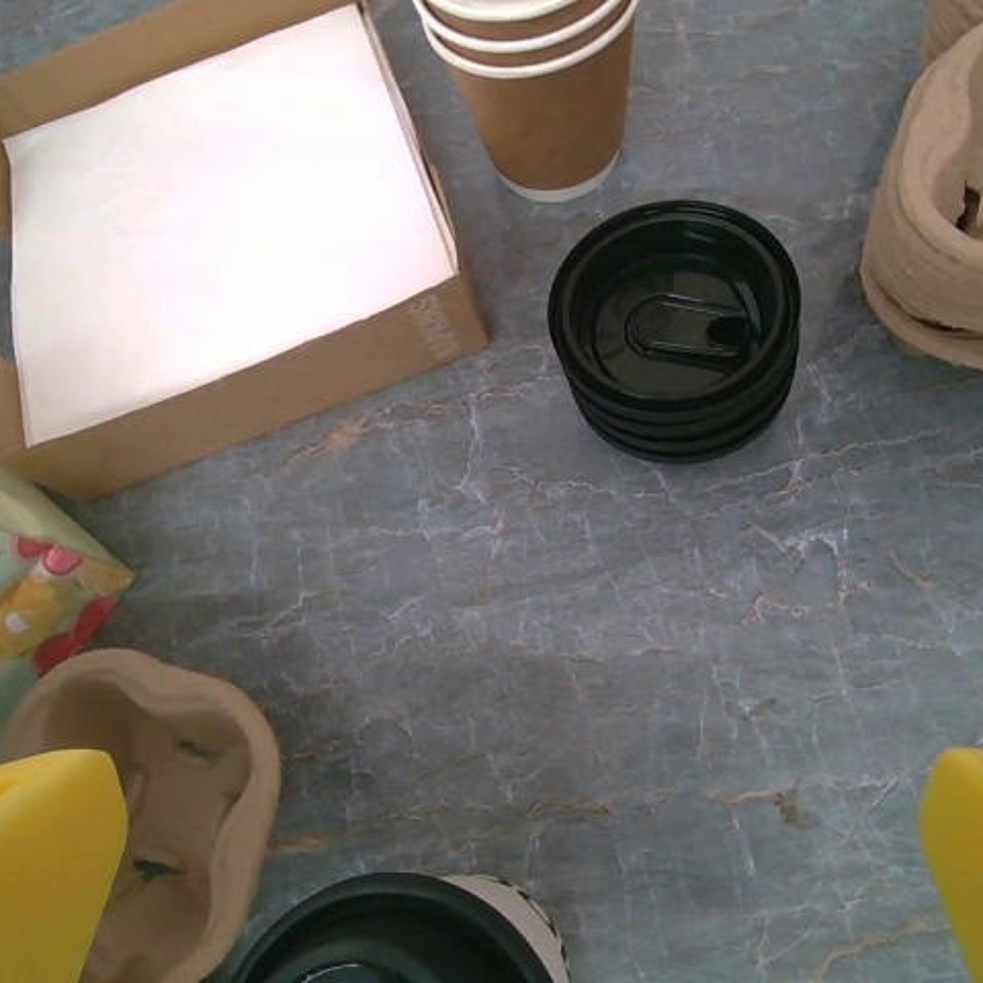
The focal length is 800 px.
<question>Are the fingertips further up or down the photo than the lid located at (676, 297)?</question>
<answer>Down</answer>
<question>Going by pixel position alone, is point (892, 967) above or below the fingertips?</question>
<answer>Below</answer>
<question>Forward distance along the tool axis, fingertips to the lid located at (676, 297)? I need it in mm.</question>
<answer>241 millimeters</answer>
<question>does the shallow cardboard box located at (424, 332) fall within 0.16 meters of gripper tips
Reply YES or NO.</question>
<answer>NO</answer>
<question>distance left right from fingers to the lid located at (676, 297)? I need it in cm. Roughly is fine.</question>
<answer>Right: 6 centimeters</answer>
